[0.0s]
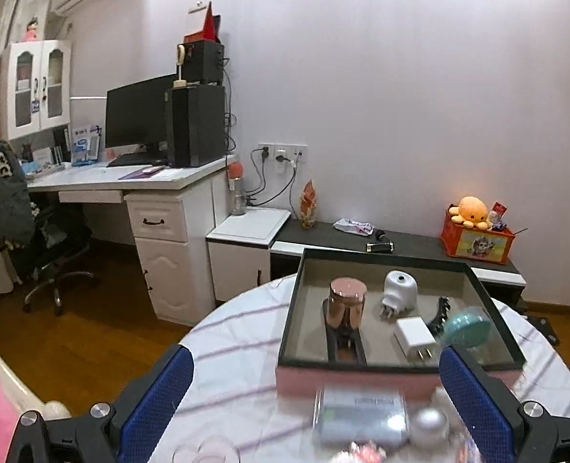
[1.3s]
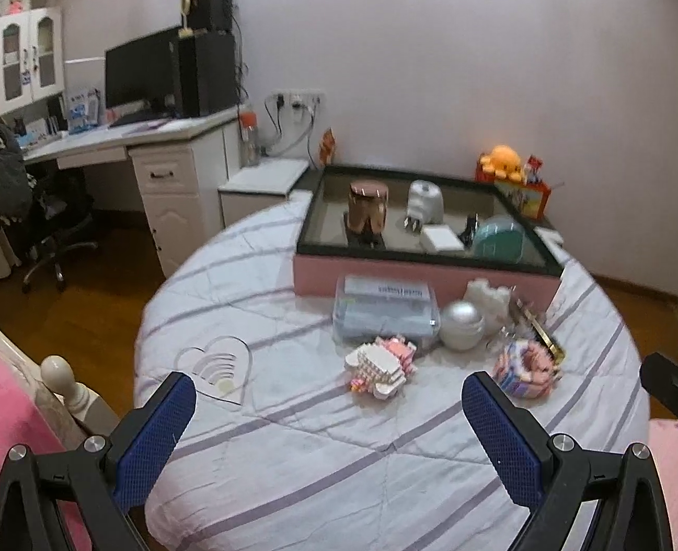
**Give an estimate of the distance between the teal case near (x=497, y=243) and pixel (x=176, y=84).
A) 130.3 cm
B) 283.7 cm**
A

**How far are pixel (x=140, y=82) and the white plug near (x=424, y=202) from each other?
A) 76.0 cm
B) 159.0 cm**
B

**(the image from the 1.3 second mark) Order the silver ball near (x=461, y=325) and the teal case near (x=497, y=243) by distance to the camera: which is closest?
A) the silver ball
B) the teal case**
A

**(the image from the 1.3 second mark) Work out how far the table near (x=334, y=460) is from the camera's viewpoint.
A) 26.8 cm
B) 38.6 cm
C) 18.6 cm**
C

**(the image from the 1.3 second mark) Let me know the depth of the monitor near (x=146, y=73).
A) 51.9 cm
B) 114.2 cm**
B

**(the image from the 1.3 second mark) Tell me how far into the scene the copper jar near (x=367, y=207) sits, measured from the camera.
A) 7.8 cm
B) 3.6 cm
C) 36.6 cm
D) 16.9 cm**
C

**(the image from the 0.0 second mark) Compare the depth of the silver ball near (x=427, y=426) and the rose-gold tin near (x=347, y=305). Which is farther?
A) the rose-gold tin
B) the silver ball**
A

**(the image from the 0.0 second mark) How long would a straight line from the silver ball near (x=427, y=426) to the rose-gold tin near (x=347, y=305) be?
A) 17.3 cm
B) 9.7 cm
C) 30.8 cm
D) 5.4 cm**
A

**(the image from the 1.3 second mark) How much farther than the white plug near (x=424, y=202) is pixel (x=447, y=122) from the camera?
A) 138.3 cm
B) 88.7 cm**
B

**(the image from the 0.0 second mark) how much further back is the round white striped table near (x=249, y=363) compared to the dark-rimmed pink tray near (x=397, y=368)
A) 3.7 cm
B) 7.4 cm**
B

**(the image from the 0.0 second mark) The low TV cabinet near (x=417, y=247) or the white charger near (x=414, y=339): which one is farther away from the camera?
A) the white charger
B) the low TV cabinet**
B

